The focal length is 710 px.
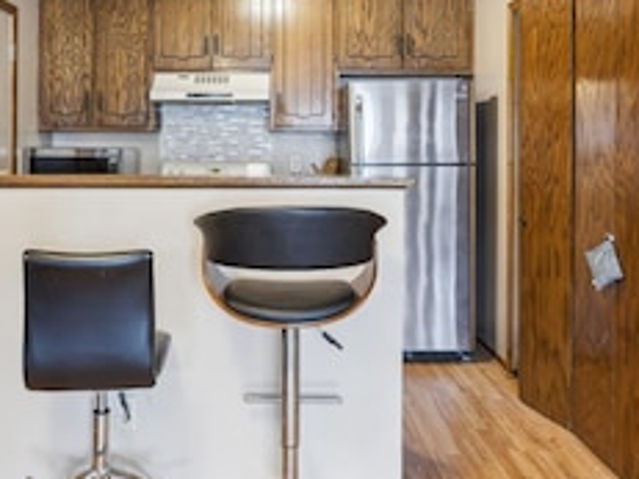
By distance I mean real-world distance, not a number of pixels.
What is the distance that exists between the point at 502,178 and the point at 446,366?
113cm

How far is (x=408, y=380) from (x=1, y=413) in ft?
7.37

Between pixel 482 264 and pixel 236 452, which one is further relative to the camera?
pixel 482 264

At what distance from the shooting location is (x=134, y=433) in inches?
95.9

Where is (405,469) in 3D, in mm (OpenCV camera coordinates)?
(319, 864, 2894)

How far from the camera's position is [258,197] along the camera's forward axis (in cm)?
232

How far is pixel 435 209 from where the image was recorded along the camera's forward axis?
4.23 meters

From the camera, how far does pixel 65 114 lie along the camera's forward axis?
4.39 m

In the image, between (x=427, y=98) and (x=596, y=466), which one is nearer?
(x=596, y=466)

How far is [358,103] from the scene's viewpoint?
414cm

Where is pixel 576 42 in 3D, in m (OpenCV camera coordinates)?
(1.10, -0.86, 3.04)

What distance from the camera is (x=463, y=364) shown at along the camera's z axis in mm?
4324

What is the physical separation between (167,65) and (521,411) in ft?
9.34

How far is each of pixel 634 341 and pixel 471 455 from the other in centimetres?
81

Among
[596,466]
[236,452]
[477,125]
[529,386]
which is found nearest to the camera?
[236,452]

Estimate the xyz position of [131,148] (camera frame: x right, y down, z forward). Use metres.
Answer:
(-1.27, -0.63, 4.67)

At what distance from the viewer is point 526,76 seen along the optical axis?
3.60 m

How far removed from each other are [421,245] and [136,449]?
225cm

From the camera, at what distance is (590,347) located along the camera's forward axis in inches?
120

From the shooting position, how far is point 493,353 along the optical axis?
4.48 m

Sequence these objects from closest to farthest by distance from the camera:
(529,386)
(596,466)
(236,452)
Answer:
1. (236,452)
2. (596,466)
3. (529,386)

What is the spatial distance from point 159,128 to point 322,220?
118 inches
